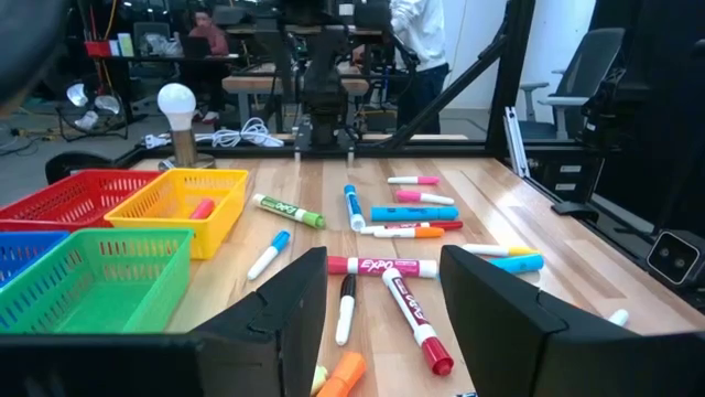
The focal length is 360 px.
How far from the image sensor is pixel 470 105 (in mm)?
4972

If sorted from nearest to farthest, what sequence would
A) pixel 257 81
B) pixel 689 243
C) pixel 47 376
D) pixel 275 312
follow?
pixel 47 376
pixel 275 312
pixel 689 243
pixel 257 81

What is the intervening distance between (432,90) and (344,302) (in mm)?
1920

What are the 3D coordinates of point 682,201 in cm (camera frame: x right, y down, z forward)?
(184.8, -0.4, 199.0)

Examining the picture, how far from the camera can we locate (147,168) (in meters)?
0.655

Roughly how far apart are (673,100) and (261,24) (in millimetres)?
2555

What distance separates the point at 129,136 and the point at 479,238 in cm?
409.6

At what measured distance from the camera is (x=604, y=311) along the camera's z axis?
337 millimetres

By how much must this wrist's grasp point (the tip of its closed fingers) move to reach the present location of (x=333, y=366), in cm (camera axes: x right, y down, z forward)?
(-2.7, 10.9, 16.7)

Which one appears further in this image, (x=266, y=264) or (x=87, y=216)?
(x=87, y=216)

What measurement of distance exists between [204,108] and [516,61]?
13.501 feet

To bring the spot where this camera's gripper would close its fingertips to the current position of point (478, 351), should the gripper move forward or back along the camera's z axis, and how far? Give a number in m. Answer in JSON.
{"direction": "back", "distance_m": 0.027}

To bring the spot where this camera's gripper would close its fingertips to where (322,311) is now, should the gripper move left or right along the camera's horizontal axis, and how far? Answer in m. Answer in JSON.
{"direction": "left", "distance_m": 0.019}

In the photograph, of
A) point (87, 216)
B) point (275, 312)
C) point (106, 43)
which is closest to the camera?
point (275, 312)

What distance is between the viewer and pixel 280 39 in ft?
1.218

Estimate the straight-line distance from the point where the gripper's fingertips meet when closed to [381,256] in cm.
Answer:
30.9

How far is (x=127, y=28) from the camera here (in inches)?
145.51

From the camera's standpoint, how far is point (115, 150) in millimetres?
3304

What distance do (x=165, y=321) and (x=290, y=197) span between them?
0.280 m

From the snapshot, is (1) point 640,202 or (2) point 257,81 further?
(1) point 640,202

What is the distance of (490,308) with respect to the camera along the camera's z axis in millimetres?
76

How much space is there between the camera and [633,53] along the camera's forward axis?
0.693 metres

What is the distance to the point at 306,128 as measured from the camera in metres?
0.805

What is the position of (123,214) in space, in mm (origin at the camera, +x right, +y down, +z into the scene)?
(-253, 14, 388)

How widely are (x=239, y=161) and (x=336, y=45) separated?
1.293 ft

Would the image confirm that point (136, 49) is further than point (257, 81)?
Yes

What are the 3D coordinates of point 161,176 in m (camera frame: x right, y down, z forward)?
(-0.257, -0.033, 0.471)
